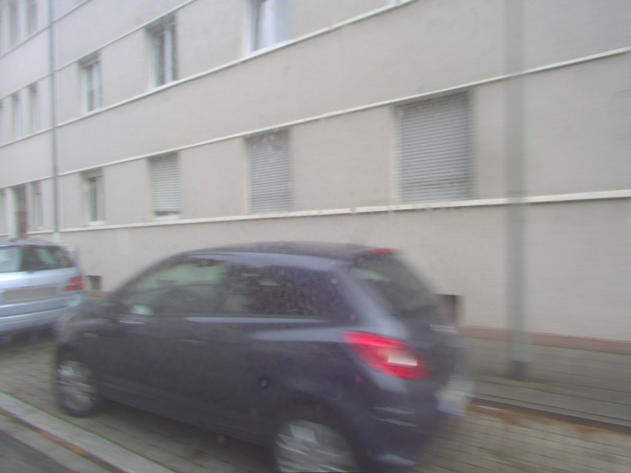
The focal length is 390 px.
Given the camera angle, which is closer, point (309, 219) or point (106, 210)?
point (309, 219)

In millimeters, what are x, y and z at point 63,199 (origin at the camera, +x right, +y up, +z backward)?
(-7480, 1041, -11640)

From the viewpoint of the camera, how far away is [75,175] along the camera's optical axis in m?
11.2

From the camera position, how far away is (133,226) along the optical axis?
9.66 metres

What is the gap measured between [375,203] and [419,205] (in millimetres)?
719

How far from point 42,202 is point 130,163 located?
476 centimetres

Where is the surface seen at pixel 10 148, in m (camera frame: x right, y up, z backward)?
(-10.58, 2.93, -13.68)

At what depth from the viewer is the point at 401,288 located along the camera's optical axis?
3.11m

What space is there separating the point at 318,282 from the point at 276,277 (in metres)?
0.28

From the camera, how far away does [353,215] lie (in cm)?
636

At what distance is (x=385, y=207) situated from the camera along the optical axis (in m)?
6.06

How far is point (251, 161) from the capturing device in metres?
7.74

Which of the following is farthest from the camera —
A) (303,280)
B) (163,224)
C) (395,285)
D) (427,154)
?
(163,224)

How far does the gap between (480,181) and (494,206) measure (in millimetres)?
385

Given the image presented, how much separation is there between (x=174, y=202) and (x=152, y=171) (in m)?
1.12

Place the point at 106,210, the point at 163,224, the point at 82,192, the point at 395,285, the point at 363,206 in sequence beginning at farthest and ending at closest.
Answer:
the point at 82,192, the point at 106,210, the point at 163,224, the point at 363,206, the point at 395,285

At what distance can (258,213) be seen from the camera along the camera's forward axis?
7.69 m

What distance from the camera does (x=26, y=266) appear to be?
6.08m

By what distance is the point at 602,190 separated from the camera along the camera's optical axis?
4566 mm

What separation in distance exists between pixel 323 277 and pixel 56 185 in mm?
12224

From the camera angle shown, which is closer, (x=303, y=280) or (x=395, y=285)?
(x=303, y=280)

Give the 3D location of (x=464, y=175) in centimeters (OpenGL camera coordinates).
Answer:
(214, 83, -553)

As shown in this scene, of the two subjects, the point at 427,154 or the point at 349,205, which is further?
the point at 349,205
